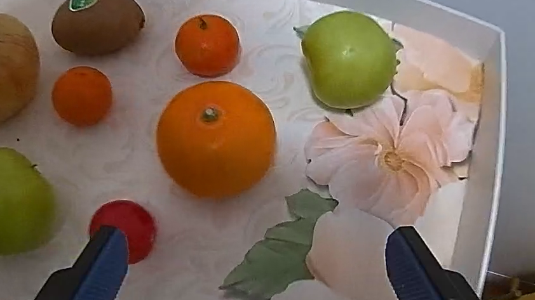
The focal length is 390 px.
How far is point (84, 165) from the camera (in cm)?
20.8
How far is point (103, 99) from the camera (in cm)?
21.0
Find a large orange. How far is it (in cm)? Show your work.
Position in the image: (215, 130)
Endpoints: (156, 139), (275, 139)
Span in the image = 275 - 156 = 119 px
Actual span: about 5.5 cm
Distance from the camera = focal length * actual span / span in the image = 390 * 5.5 / 119 = 18.0 cm
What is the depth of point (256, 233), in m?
0.187
